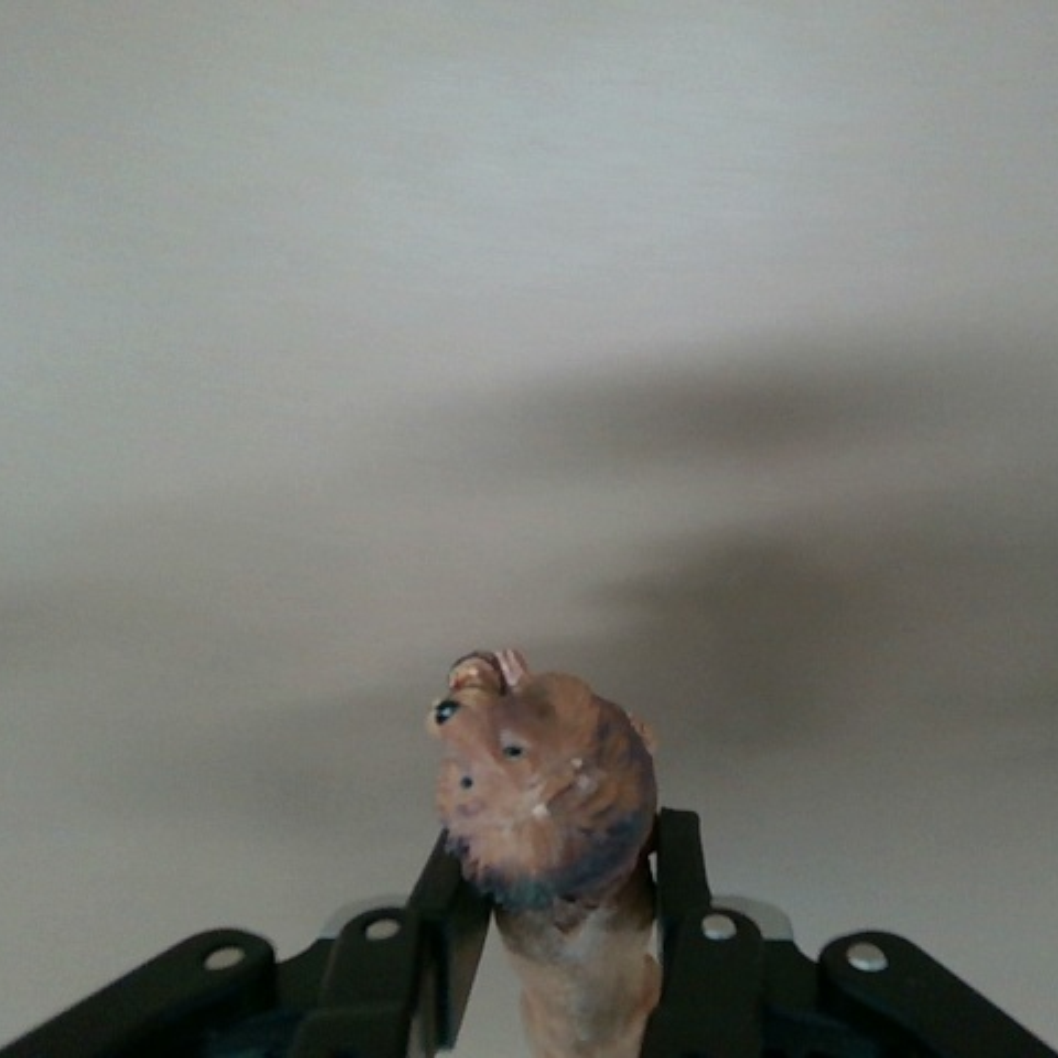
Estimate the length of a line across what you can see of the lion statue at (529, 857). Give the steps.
Physical size ≈ 2.9 cm
Opposite edges: (462, 865), (646, 844)
Apparent size = √((646 − 462)² + (865 − 844)²) = 185 px
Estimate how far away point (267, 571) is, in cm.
27.7
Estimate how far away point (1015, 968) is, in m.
0.304
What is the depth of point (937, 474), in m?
0.254
